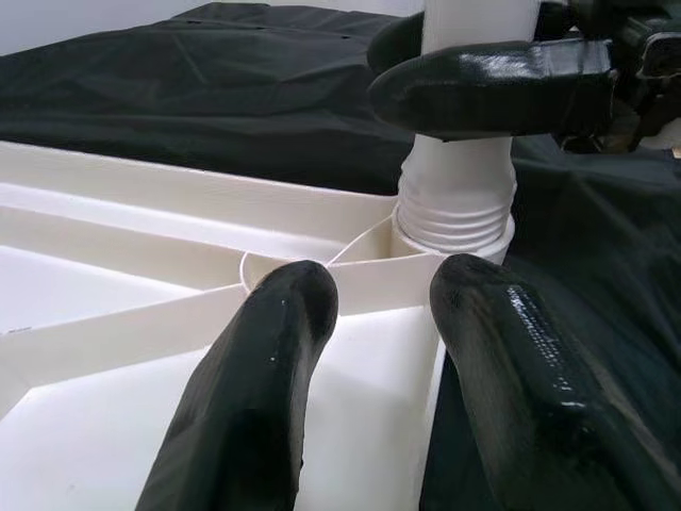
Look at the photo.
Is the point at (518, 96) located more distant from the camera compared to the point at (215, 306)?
No.
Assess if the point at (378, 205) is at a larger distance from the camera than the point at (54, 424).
Yes.
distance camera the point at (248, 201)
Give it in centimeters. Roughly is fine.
24 cm.
